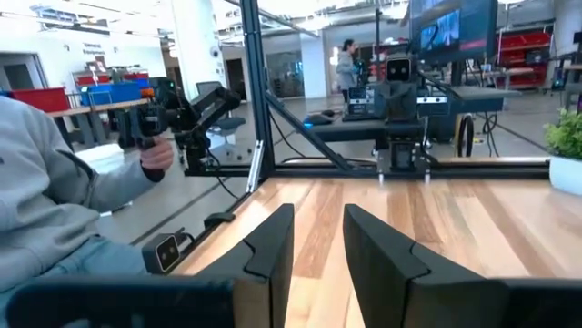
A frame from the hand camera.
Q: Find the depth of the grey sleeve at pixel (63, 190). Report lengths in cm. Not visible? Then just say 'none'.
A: 64.5 centimetres
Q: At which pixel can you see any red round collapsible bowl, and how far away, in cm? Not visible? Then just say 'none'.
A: none
